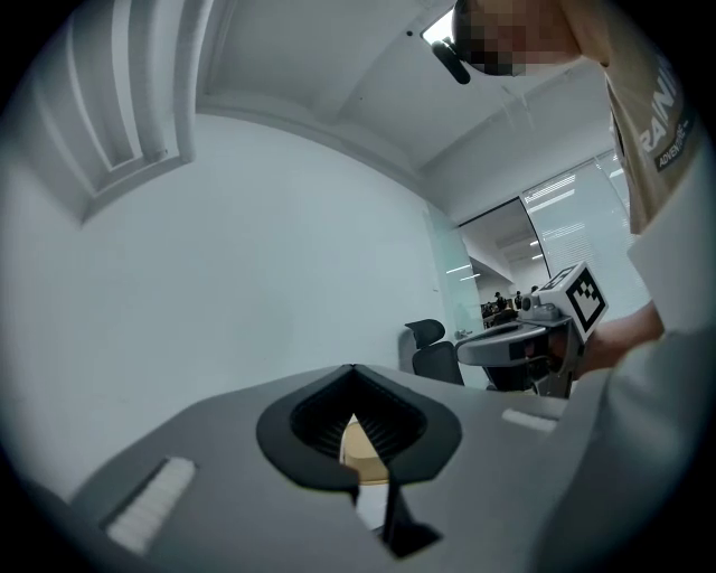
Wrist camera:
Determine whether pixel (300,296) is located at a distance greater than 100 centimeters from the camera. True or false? false
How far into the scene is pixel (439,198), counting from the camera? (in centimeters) around 219.3 centimeters
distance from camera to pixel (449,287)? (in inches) around 57.8 inches
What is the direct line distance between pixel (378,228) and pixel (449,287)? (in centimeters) around 87.9 centimeters
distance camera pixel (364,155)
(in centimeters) around 168.3 centimeters
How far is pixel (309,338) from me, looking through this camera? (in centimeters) around 72.6 centimeters
